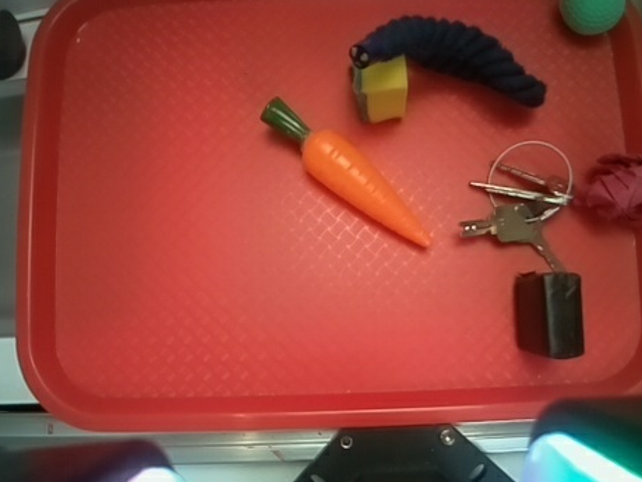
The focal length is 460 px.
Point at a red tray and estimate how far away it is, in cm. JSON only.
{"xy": [162, 313], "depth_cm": 28.1}
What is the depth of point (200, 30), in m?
0.292
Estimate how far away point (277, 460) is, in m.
0.278
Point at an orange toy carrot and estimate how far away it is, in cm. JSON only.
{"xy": [349, 173], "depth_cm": 27.3}
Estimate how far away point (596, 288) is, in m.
0.292
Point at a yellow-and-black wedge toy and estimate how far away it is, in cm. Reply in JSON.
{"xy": [380, 91], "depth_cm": 27.0}
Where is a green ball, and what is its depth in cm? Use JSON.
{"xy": [591, 0], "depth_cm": 27.4}
